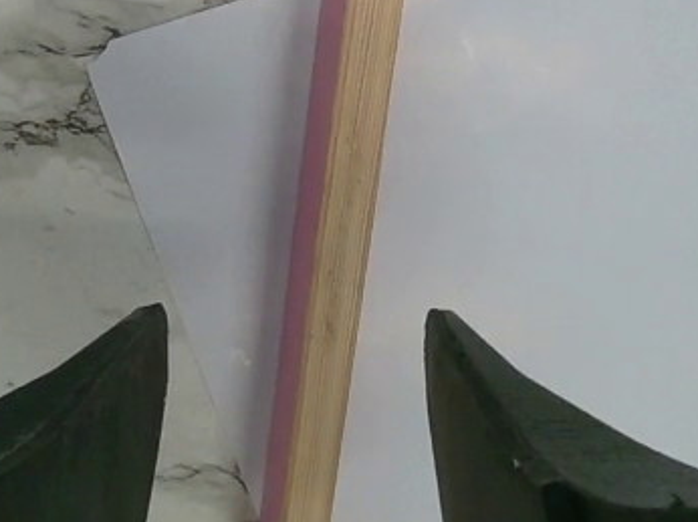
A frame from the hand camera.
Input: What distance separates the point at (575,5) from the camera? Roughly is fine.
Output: roughly 236 mm
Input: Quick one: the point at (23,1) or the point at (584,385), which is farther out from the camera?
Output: the point at (584,385)
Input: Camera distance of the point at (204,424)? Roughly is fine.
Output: roughly 231 mm
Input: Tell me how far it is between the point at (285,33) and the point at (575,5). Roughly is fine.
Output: roughly 91 mm
